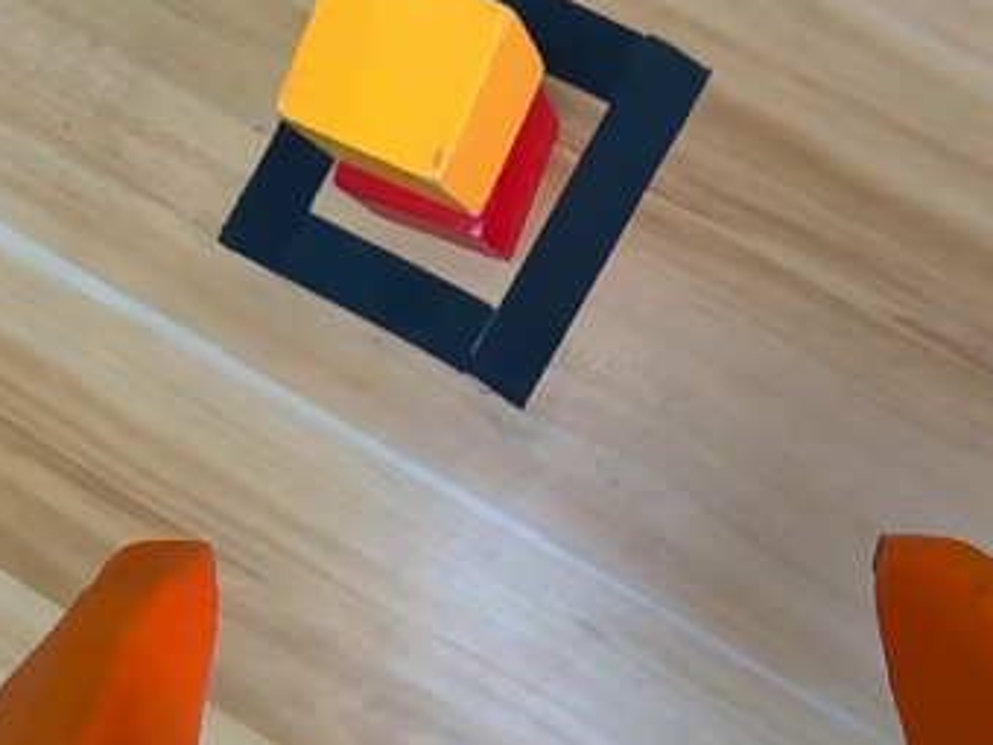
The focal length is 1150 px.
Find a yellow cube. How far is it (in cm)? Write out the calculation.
Pixel: (413, 74)
Edges: (305, 32), (520, 124)
Span in the image = sqrt((520 - 305)^2 + (124 - 32)^2) = 234 px
Physical span: about 5.1 cm
Distance from the camera = focal length * physical span / span in the image = 1150 * 5.1 / 234 = 25.1 cm
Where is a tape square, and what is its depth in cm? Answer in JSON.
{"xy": [573, 229], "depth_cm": 31.0}
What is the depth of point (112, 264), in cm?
33.5
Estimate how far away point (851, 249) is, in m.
0.30
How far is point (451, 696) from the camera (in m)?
0.32
